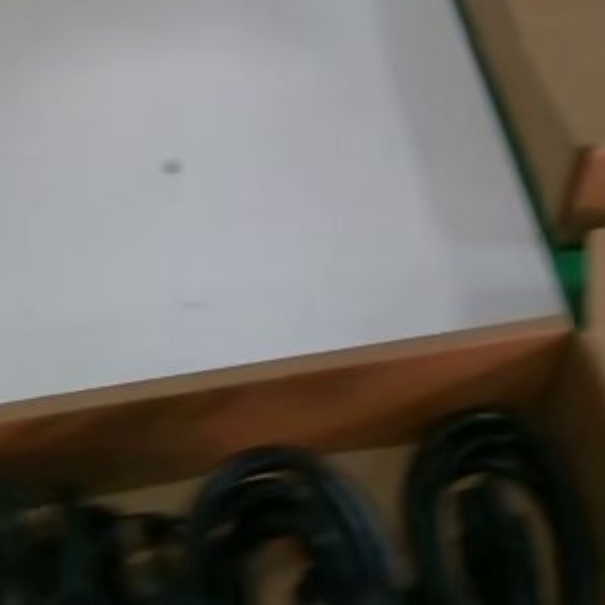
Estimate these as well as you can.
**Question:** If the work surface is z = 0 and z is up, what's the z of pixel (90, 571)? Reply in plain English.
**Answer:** Pixel (90, 571) is 3.5 cm above the work surface.

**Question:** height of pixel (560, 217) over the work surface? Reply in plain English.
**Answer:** Relative to the work surface, the height of pixel (560, 217) is 1.6 cm.

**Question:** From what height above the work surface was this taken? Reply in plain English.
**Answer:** The lens's height over the work surface is 24.7 cm.

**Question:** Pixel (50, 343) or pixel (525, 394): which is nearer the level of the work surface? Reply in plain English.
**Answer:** The one that's lower is pixel (50, 343).

